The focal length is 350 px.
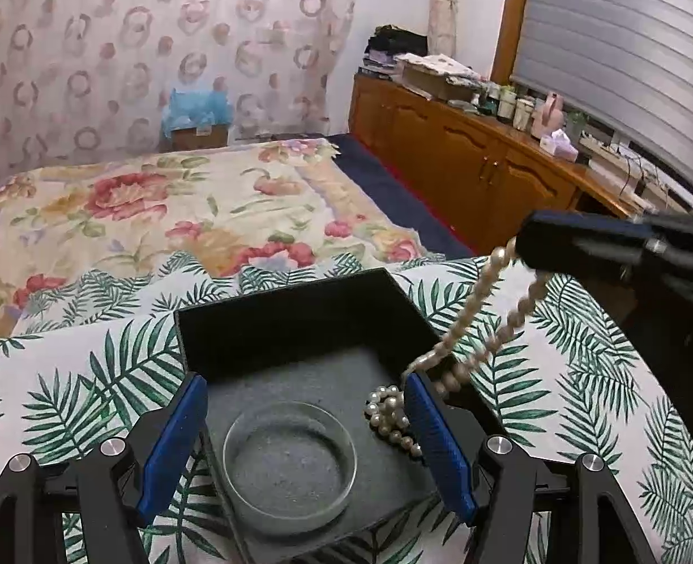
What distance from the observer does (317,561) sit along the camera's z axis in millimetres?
131

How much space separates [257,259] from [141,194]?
482 mm

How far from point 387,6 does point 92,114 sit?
6.064 feet

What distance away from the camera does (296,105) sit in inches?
73.43

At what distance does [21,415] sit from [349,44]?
2281 millimetres

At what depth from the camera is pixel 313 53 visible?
5.583 ft

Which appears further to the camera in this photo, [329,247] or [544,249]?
[329,247]

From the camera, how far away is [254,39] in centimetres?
152.3

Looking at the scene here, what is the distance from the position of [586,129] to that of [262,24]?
173.6cm

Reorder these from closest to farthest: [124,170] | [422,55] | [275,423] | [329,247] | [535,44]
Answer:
[275,423], [329,247], [124,170], [535,44], [422,55]

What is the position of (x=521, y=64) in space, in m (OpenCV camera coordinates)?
(0.987, -1.162, 1.448)

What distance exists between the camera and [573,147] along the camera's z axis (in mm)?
1141

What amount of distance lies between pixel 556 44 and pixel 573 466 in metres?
1.988

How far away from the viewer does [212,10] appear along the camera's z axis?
4.293 feet

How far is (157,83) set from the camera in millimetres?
1421

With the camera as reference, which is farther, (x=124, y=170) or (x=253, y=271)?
(x=124, y=170)

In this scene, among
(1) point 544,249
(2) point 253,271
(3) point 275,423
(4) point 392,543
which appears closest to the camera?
(1) point 544,249

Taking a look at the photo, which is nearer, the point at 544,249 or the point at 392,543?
the point at 544,249

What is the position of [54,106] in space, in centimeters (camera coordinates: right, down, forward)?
(-146.3, -93.0, 114.0)

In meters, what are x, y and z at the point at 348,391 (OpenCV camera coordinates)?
(0.002, 0.068, 0.211)

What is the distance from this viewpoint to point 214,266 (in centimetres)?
67.3

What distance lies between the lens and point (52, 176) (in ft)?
2.737

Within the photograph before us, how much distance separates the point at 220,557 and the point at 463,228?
5.184ft
